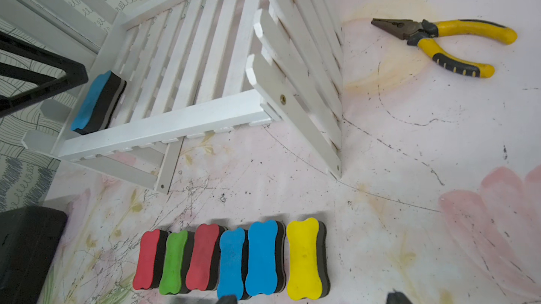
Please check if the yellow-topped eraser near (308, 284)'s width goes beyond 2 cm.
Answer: Yes.
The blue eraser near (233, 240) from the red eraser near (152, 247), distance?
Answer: 13.7 cm.
